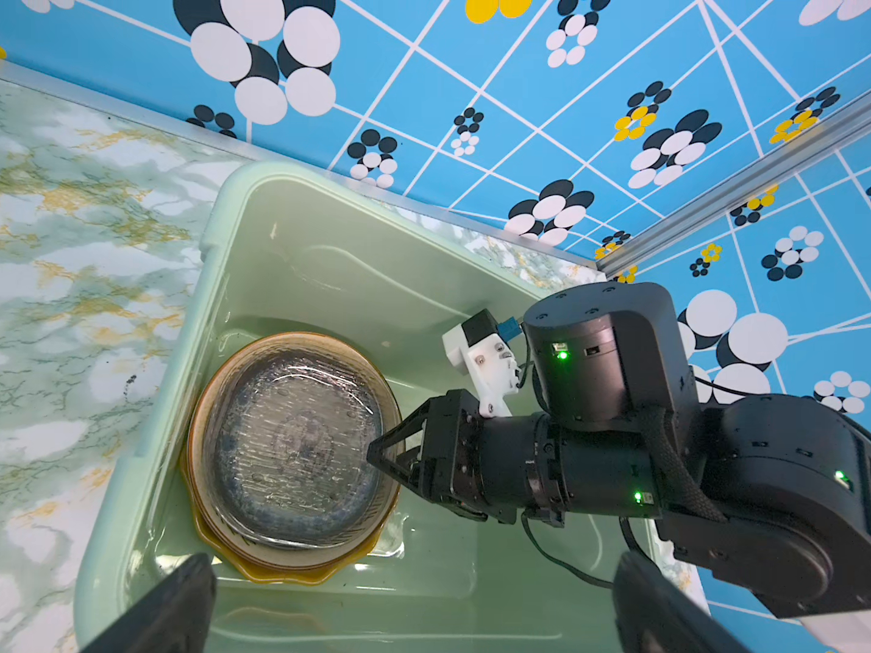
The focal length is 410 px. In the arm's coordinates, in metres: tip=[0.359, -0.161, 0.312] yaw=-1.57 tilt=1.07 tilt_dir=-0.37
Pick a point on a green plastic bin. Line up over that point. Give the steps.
Green plastic bin: at (416, 650)
Where the gripper would land: (194, 576)
Error right in the picture ≈ 0.090 m
Error up in the picture ≈ -0.033 m
Picture right, in the arm's axes = (cos(yaw), sin(yaw)) = (cos(-1.57), sin(-1.57)) = (0.001, -1.000)
Picture up, in the arm's axes = (-sin(yaw), cos(yaw)) = (1.000, 0.001)
Move = error right * picture right + error up * picture up = 0.090 * (0.001, -1.000) + (-0.033) * (1.000, 0.001) = (-0.033, -0.090) m
New position = tip + move = (0.359, -0.161) + (-0.033, -0.090) = (0.326, -0.251) m
Distance to move = sqrt((-0.033)^2 + (-0.090)^2) = 0.096 m
Lined up before moving (within 0.02 m)? 0.096 >= 0.02, so no
